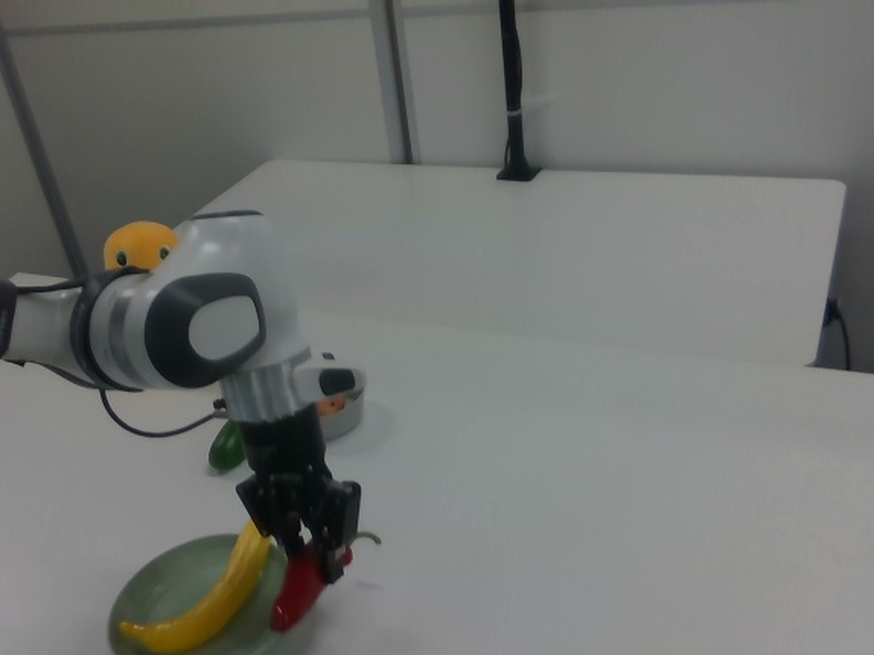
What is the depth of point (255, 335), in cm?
75.4
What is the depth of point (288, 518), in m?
0.885
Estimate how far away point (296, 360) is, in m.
0.807
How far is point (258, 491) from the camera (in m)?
0.896
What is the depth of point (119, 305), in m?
0.724
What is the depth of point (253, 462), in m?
0.835
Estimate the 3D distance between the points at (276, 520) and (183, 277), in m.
0.270
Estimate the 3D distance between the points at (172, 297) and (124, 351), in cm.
5.9
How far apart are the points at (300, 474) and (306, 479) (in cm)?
0.7
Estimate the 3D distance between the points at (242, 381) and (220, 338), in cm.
7.8
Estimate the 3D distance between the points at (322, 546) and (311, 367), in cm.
17.4
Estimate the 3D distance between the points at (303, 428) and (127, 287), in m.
0.200
